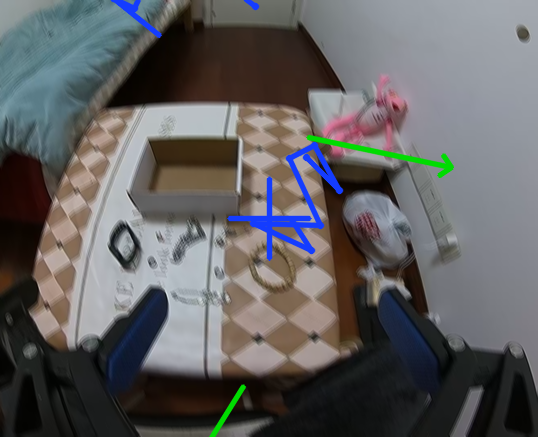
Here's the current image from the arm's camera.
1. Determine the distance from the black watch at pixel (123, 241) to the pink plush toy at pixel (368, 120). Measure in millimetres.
The segment joining the black watch at pixel (123, 241) and the pink plush toy at pixel (368, 120) has a length of 940 millimetres.
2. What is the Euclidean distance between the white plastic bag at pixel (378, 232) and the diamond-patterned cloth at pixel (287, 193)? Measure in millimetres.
In the real scene, the white plastic bag at pixel (378, 232) and the diamond-patterned cloth at pixel (287, 193) are separated by 450 millimetres, point to point.
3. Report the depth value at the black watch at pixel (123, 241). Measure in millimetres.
Seen from the camera, the black watch at pixel (123, 241) lies at a depth of 382 millimetres.
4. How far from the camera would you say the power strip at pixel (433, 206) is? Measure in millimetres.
The power strip at pixel (433, 206) sits 733 millimetres from the camera.
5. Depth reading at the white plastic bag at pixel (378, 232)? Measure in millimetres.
By my estimate, the white plastic bag at pixel (378, 232) is 763 millimetres from the camera.
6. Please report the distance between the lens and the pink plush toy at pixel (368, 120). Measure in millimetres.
From the viewpoint of this photo, the pink plush toy at pixel (368, 120) is 900 millimetres away.
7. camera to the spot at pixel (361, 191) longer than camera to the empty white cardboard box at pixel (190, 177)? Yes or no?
Yes
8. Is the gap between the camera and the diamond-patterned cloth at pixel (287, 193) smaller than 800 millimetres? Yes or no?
Yes
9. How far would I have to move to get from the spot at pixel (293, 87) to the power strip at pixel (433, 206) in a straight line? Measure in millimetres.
The segment joining the spot at pixel (293, 87) and the power strip at pixel (433, 206) has a length of 1114 millimetres.
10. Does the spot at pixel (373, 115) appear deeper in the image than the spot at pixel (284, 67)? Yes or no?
No
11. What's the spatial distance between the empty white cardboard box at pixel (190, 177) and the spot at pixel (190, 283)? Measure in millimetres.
Measured in 3D, the distance from the empty white cardboard box at pixel (190, 177) to the spot at pixel (190, 283) is 202 millimetres.
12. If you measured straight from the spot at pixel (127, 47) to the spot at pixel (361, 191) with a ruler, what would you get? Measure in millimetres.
Going straight from the spot at pixel (127, 47) to the spot at pixel (361, 191) covers 1161 millimetres.
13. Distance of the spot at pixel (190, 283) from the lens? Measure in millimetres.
From the lens, the spot at pixel (190, 283) is about 366 millimetres away.
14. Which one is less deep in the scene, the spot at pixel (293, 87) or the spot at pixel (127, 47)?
Out of the spot at pixel (293, 87) and the spot at pixel (127, 47), closest to the camera is the spot at pixel (127, 47).
